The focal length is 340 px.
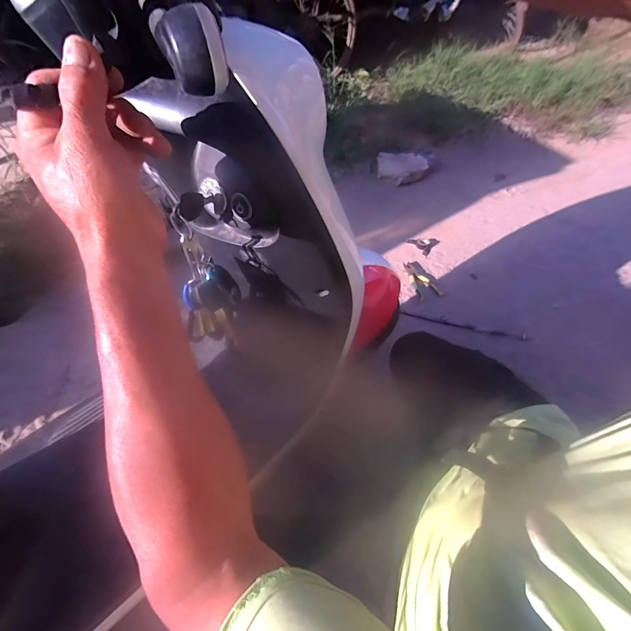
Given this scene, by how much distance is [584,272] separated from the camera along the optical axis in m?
1.26

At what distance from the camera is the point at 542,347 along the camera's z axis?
1.06 m

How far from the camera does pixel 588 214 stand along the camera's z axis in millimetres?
1510

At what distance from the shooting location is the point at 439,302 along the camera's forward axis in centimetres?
119.8

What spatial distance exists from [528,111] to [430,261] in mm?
1367

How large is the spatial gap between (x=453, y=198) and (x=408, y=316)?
34.94 inches

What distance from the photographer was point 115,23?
0.762 ft

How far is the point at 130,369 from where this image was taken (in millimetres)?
231

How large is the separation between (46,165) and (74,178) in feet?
0.07

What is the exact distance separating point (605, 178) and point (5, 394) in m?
2.68

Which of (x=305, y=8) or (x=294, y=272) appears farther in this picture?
(x=305, y=8)

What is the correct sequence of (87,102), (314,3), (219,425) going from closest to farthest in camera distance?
(87,102)
(219,425)
(314,3)

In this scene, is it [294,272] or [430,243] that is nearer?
[294,272]

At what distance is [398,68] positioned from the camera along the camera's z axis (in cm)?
218.0

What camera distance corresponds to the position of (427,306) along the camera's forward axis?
1.19m

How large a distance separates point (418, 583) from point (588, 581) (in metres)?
0.33

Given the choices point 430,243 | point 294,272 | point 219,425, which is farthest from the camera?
point 430,243

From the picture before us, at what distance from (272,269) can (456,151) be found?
171.8cm

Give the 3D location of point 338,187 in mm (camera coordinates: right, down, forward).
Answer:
(110, -614, 1640)

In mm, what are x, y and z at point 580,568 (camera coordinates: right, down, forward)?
(136, 130, 175)

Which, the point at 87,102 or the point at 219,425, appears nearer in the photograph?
the point at 87,102

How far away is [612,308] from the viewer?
3.708ft

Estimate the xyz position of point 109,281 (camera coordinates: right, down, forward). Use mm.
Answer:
(-137, -23, 227)
